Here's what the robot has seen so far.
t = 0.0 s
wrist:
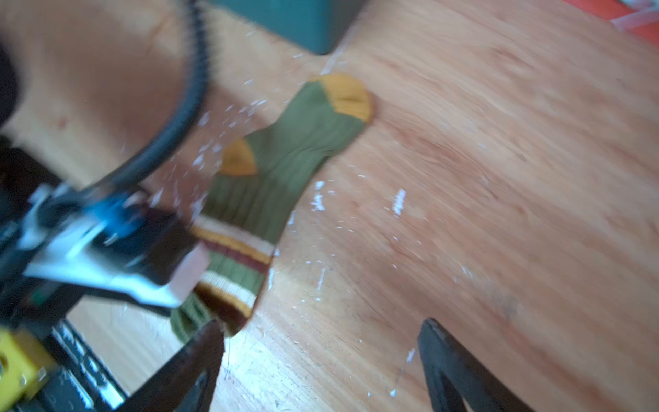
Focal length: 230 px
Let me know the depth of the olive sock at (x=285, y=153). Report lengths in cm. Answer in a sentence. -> The z-distance from the camera to the olive sock at (x=285, y=153) is 26.3 cm.
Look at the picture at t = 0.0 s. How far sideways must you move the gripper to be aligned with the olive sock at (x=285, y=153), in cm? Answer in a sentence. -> The lateral shift required before the jaws line up with the olive sock at (x=285, y=153) is 3.8 cm to the left.
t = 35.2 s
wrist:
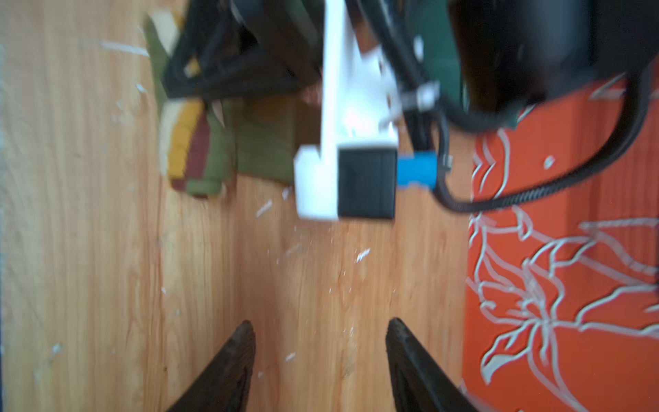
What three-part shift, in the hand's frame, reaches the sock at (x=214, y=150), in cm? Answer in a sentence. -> Your fingertips get to the sock at (x=214, y=150) if you move the hand 6.5 cm to the left, 4.8 cm up and 8.1 cm forward.
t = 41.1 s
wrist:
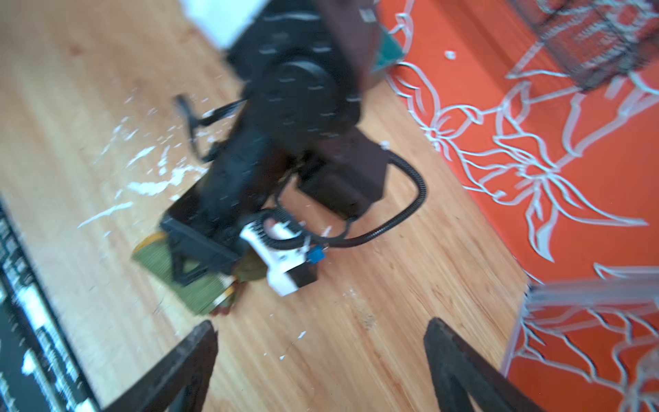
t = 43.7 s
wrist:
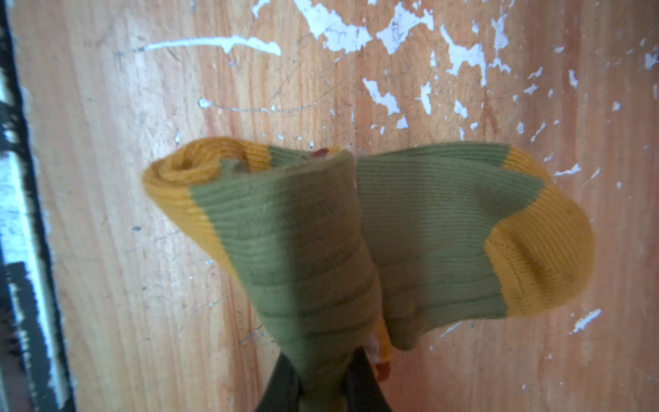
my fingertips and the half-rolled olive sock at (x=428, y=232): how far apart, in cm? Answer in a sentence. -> The half-rolled olive sock at (x=428, y=232) sits 6.6 cm from the gripper's fingertips.
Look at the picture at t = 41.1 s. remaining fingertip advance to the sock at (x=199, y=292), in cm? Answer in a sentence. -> Moving straight along its axis, the tool tip reaches the level of the sock at (x=199, y=292) after 11.3 cm.
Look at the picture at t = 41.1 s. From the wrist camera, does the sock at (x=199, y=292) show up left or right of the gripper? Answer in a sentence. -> To reach the sock at (x=199, y=292), the hand has to go left.
